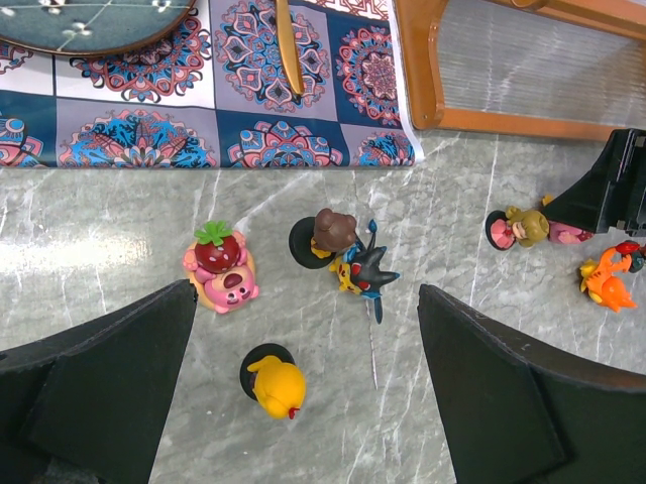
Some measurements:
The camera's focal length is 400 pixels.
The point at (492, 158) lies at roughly 0.462m from the camera.
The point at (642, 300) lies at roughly 0.548m from the camera.
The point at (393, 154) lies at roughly 0.384m from the camera.
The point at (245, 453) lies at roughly 0.311m from the camera.
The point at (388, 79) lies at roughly 0.412m from the camera.
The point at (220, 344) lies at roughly 0.313m from the camera.
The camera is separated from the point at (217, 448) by 0.303m.
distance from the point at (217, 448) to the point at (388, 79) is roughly 0.380m
